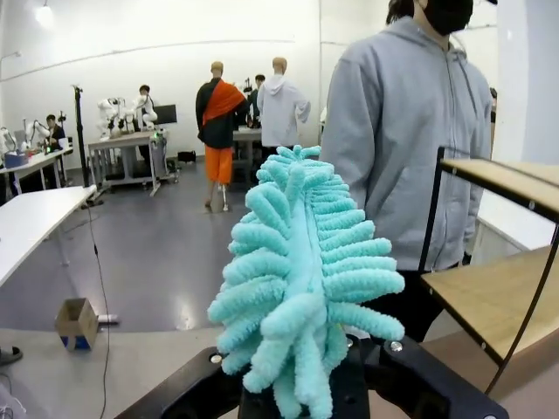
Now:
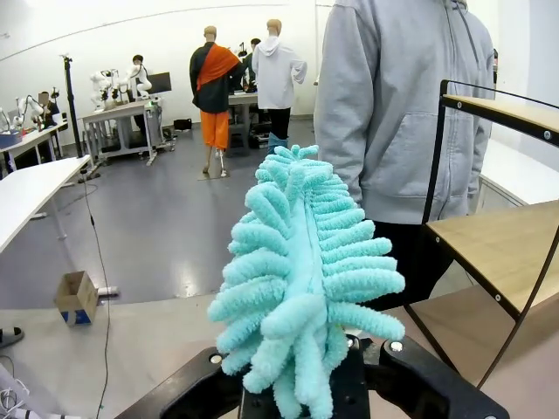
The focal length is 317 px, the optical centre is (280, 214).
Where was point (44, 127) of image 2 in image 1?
[49, 150]
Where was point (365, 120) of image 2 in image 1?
[366, 172]
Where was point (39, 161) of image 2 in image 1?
[43, 184]
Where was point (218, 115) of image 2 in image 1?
[222, 150]
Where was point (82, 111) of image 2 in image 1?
[88, 137]
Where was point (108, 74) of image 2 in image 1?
[115, 102]
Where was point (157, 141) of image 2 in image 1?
[161, 172]
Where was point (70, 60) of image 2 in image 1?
[80, 91]
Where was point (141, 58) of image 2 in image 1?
[147, 88]
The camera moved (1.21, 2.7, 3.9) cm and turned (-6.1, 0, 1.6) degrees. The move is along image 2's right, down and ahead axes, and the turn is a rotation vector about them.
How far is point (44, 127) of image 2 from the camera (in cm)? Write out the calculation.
Same point in image 1: (49, 150)
Lens distortion: too large to triangulate
Estimated depth ≈ 303.9 cm
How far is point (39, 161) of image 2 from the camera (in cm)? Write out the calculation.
Same point in image 1: (43, 184)
Lens distortion: too large to triangulate
Estimated depth ≈ 345.4 cm
